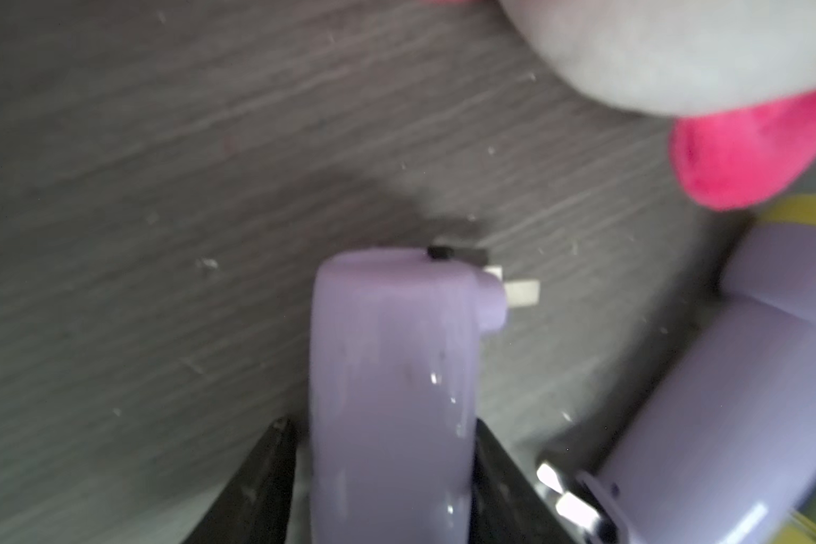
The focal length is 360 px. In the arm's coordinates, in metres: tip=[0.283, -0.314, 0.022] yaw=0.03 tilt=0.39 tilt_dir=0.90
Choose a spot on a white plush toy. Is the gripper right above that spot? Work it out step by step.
White plush toy: pixel (679, 14)
Where the gripper would land: (371, 439)
Offset right in the picture ≈ 0.031 m
Offset up in the picture ≈ 0.085 m
Picture right, in the arm's axes = (cos(yaw), sin(yaw)) = (cos(0.03), sin(0.03)) = (1.000, 0.030)
Picture up, in the arm's axes = (-sin(yaw), cos(yaw)) = (-0.030, 1.000)
Move = offset right × picture right + offset up × picture up = 0.031 × (1.000, 0.030) + 0.085 × (-0.030, 1.000) = (0.028, 0.086) m
Target = tip + move = (0.283, -0.314) + (0.028, 0.086) = (0.311, -0.228) m
Distance to move = √(0.028² + 0.086²) = 0.090 m
Lined up (within 0.02 m)? 0.090 ≥ 0.02, so no
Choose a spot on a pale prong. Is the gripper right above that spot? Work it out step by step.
Pale prong: pixel (522, 296)
Where the gripper would land: (371, 439)
Offset right in the picture ≈ 0.046 m
Offset up in the picture ≈ 0.033 m
Picture right, in the arm's axes = (cos(yaw), sin(yaw)) = (cos(0.03), sin(0.03)) = (1.000, 0.030)
Picture up, in the arm's axes = (-sin(yaw), cos(yaw)) = (-0.030, 1.000)
Move = offset right × picture right + offset up × picture up = 0.046 × (1.000, 0.030) + 0.033 × (-0.030, 1.000) = (0.045, 0.034) m
Target = tip + move = (0.283, -0.314) + (0.045, 0.034) = (0.328, -0.280) m
Distance to move = √(0.045² + 0.034²) = 0.056 m
Lined up (within 0.02 m)? 0.056 ≥ 0.02, so no
